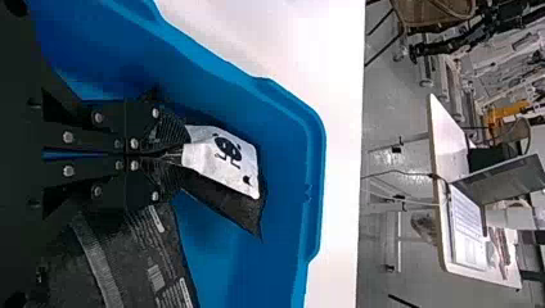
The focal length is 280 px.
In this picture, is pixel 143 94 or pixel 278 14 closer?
pixel 143 94

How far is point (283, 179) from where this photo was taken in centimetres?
24.7

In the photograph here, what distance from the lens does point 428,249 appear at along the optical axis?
2458 mm

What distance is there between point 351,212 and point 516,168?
75.2 cm

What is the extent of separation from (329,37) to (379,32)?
2495mm

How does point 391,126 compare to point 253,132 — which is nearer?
point 253,132

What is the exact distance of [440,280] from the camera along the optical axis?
99.82 inches

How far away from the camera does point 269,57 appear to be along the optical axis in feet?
1.087

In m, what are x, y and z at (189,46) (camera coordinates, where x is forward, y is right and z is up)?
(0.177, -0.055, 0.068)

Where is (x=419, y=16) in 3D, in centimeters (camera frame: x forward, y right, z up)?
(173.8, 90.0, 86.2)

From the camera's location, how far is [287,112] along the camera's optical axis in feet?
0.754

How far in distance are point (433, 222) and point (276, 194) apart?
1181 mm

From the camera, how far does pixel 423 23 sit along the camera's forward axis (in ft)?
5.806

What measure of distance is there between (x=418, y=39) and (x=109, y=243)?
3870mm

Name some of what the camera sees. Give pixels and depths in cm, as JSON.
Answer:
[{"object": "black package", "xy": [237, 207], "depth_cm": 20.1}]

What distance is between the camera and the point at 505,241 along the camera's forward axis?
1.314 meters

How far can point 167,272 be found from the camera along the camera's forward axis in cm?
18.2

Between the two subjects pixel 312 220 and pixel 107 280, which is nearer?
pixel 107 280
